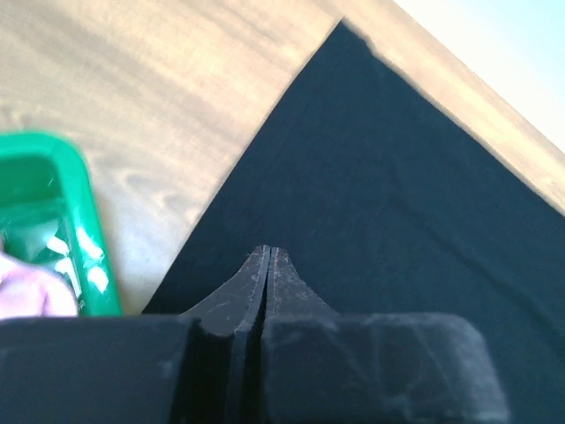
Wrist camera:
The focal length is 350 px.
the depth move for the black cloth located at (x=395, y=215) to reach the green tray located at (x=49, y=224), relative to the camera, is closer
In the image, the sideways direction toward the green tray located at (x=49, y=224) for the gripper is left.
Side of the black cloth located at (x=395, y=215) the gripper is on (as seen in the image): left
